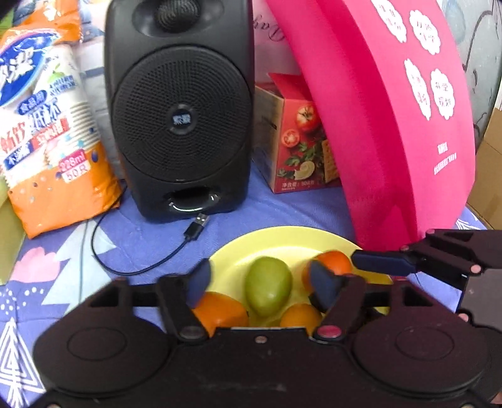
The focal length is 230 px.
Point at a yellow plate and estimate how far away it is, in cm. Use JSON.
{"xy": [282, 243], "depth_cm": 22.5}
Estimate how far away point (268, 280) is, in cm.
17.7
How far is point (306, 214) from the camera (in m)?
0.273
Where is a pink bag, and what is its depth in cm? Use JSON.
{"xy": [392, 119], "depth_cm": 15.7}
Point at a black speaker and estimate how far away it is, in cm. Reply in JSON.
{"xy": [180, 107], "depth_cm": 17.2}
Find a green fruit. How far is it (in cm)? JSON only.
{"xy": [267, 285], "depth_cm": 17.5}
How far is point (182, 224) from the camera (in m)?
0.245
